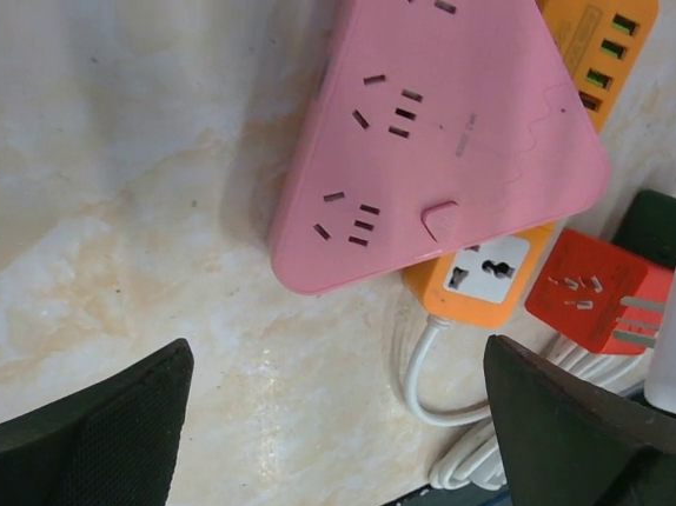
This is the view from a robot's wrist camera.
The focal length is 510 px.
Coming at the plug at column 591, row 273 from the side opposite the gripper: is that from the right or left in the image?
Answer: right
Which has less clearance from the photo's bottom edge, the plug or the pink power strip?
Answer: the plug
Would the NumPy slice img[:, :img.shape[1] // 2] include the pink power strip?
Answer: no
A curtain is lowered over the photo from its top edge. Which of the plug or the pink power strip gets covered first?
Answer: the pink power strip
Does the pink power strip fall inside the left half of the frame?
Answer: no
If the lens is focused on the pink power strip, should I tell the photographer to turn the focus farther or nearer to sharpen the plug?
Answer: farther
